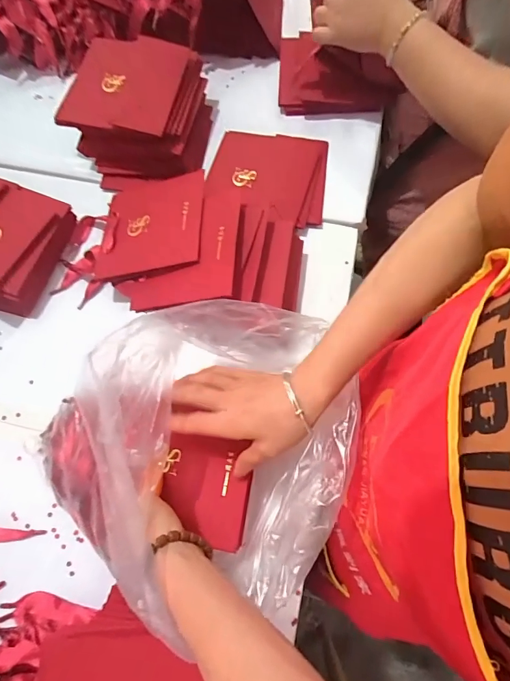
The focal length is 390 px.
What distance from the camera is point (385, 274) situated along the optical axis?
0.31 m

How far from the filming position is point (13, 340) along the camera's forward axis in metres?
0.50

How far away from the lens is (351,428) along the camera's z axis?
0.34 metres

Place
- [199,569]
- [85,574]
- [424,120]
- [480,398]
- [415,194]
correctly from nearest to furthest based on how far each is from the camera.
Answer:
1. [480,398]
2. [199,569]
3. [85,574]
4. [424,120]
5. [415,194]

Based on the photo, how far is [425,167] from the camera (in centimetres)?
59.7

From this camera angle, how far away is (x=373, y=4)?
465 millimetres

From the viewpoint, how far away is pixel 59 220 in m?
0.50

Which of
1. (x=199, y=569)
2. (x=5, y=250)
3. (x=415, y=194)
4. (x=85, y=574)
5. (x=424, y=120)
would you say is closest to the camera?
(x=199, y=569)

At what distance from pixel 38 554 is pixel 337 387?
0.37m

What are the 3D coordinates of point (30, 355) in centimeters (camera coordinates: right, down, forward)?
(-28.6, 2.0, 49.4)

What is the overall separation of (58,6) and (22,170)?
0.27 metres

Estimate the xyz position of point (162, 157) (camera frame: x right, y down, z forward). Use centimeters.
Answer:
(-12.3, -24.5, 51.8)

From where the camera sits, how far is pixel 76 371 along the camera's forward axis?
1.611ft

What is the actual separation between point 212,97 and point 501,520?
2.159ft

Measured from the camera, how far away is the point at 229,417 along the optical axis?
1.118ft

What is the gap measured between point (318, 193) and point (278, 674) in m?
0.51

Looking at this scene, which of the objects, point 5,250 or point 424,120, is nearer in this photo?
point 5,250

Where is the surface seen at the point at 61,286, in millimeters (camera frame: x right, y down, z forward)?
(-259, -72, 518)

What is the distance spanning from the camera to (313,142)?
557 millimetres

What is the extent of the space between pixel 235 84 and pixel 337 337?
504mm

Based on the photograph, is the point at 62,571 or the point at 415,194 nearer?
the point at 62,571

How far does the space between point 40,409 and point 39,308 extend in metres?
0.13

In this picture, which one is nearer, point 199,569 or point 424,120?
point 199,569
